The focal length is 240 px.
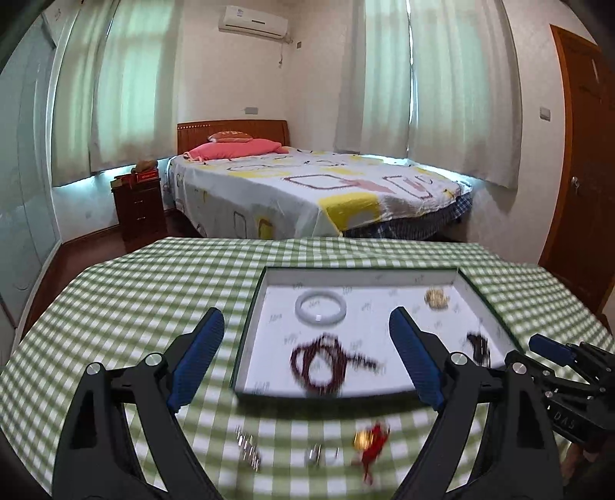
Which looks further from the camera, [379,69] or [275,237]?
[379,69]

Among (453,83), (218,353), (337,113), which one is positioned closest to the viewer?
(218,353)

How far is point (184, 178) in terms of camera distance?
1.433 meters

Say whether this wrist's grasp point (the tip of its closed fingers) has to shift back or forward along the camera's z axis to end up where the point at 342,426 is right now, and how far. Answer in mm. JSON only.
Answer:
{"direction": "forward", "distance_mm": 36}

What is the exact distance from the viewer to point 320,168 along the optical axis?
1131 mm

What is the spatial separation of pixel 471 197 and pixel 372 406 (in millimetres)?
1720

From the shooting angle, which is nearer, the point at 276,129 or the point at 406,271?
the point at 406,271

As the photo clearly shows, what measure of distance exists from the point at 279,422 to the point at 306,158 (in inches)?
67.53

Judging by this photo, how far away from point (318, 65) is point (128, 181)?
2.265 m

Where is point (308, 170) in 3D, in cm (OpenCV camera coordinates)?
(0.4, -34.2, 101.2)

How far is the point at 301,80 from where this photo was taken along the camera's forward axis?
2320 mm

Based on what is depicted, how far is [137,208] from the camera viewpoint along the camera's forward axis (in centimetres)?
161.8

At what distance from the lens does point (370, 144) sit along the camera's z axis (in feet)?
6.071

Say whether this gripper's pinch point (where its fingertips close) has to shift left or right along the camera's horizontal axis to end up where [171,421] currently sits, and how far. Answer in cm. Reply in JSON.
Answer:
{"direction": "left", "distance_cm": 3.7}

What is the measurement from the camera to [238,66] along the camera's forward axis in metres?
2.036

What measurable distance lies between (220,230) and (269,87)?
2305 millimetres

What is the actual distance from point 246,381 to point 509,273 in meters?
0.567

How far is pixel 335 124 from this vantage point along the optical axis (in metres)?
2.192

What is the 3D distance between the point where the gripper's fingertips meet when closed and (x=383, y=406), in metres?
0.146

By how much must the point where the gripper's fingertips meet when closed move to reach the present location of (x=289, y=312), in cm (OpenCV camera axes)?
(-2.4, 5.1, 18.0)

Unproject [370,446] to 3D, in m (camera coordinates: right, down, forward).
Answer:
(0.052, 0.164, 0.140)

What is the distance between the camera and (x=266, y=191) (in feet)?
2.283

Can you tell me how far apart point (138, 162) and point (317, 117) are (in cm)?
192.7

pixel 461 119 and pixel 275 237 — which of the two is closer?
pixel 275 237

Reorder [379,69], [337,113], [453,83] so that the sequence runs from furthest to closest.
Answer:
[337,113] → [379,69] → [453,83]

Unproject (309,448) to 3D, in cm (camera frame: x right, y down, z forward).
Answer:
(0.1, 16.9, 14.7)

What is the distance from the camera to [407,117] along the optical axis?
5.149ft
